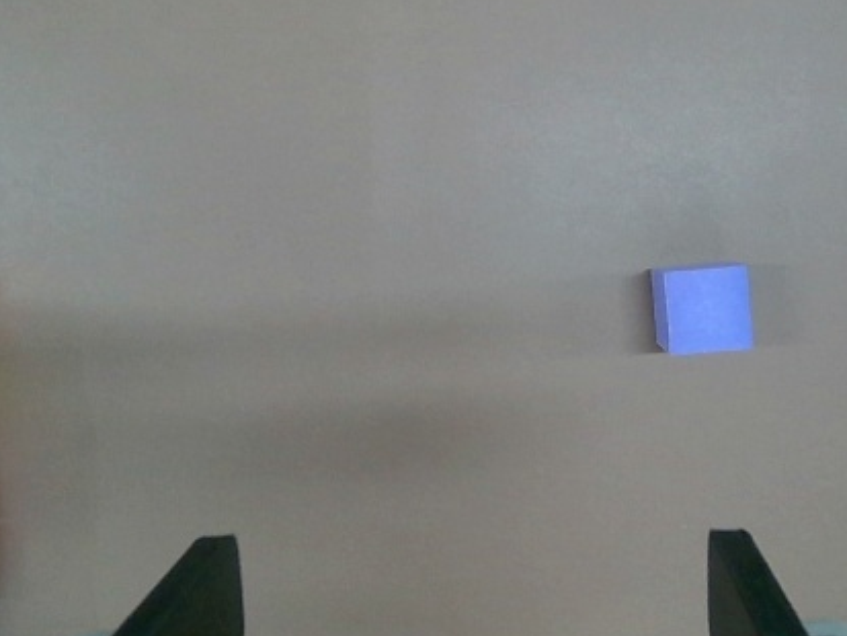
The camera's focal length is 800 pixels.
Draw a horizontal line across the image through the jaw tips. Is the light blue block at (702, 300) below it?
No.
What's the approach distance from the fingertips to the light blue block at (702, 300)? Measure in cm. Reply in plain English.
Approx. 39.9 cm.
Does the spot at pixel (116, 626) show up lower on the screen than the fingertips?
Yes.
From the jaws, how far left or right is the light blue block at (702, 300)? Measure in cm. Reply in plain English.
That's 13.8 cm to the right.
